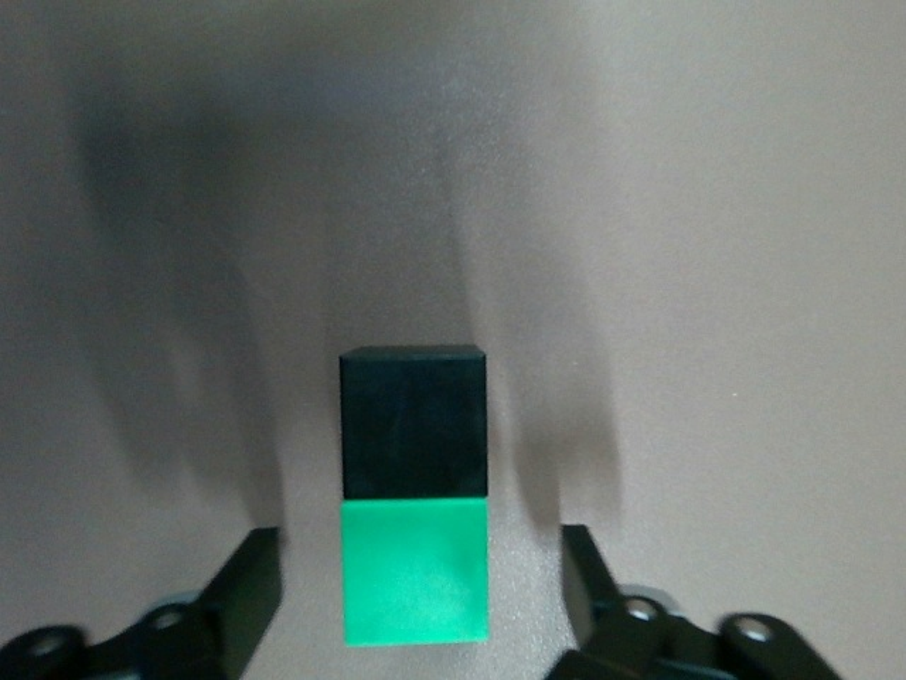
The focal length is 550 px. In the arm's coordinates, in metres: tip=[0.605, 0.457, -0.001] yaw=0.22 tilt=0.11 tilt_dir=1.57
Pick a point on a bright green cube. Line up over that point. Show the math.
Bright green cube: at (414, 553)
Going straight down, the gripper lands at: (420, 541)
Gap right in the picture ≈ 0.000 m
Gap up in the picture ≈ 0.012 m, after correcting for the viewing angle (in raw pixels, the point is below the landing spot)
Picture right, in the arm's axes = (cos(yaw), sin(yaw)) = (cos(0.22), sin(0.22)) = (0.976, 0.218)
Picture up, in the arm's axes = (-sin(yaw), cos(yaw)) = (-0.218, 0.976)
Move = gap right * picture right + gap up * picture up = 0.000 * (0.976, 0.218) + 0.012 * (-0.218, 0.976) = (-0.003, 0.012) m
Target = tip + move = (0.605, 0.457) + (-0.003, 0.012) = (0.602, 0.469) m
Distance to move = sqrt((-0.003)^2 + 0.012^2) = 0.012 m
Lined up to begin with (within 0.02 m)? 0.012 < 0.02, so yes
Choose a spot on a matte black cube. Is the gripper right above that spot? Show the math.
Matte black cube: at (414, 404)
Going straight down, the gripper lands at: (420, 541)
Gap right in the picture ≈ 0.000 m
Gap up in the picture ≈ 0.046 m
Picture right, in the arm's axes = (cos(yaw), sin(yaw)) = (cos(0.22), sin(0.22)) = (0.976, 0.218)
Picture up, in the arm's axes = (-sin(yaw), cos(yaw)) = (-0.218, 0.976)
Move = gap right * picture right + gap up * picture up = 0.000 * (0.976, 0.218) + 0.046 * (-0.218, 0.976) = (-0.010, 0.045) m
Target = tip + move = (0.605, 0.457) + (-0.010, 0.045) = (0.595, 0.502) m
Distance to move = sqrt((-0.010)^2 + 0.045^2) = 0.046 m
Lined up (within 0.02 m)? 0.046 >= 0.02, so no
